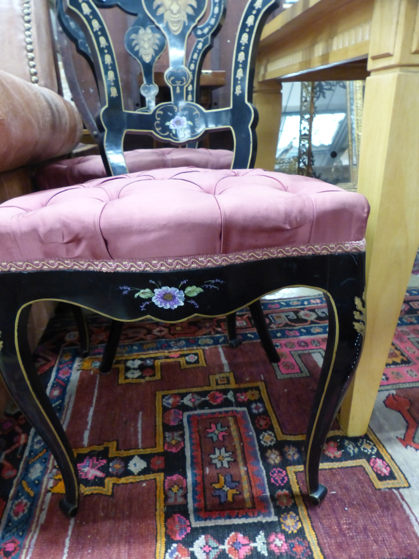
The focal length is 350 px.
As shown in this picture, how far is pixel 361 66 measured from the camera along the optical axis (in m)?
1.06

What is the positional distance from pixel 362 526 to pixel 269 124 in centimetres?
121

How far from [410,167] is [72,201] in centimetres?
51

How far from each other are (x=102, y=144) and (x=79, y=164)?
150mm

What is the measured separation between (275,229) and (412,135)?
1.00ft

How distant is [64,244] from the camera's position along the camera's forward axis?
429 millimetres

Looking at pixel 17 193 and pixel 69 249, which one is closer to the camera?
pixel 69 249

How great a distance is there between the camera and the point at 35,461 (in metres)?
0.73

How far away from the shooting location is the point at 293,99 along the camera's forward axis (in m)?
2.07

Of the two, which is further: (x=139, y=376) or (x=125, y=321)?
(x=139, y=376)

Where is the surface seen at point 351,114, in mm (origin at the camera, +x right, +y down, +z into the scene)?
(842, -979, 2104)

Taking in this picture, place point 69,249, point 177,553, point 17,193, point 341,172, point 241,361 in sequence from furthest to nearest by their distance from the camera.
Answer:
point 341,172 → point 241,361 → point 17,193 → point 177,553 → point 69,249

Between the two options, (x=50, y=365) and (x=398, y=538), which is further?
(x=50, y=365)

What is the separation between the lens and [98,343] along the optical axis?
3.71ft

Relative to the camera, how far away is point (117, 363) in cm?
103

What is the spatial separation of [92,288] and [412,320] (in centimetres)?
112

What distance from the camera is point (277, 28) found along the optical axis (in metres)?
0.92

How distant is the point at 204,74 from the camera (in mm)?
1437

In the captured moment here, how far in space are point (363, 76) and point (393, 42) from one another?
0.77m

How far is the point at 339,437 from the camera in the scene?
77 centimetres

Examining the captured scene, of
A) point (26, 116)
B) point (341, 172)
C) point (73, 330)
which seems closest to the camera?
point (26, 116)

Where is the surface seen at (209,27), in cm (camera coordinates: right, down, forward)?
(0, -62, 88)

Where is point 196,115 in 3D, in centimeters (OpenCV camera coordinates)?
(-3, -40, 86)
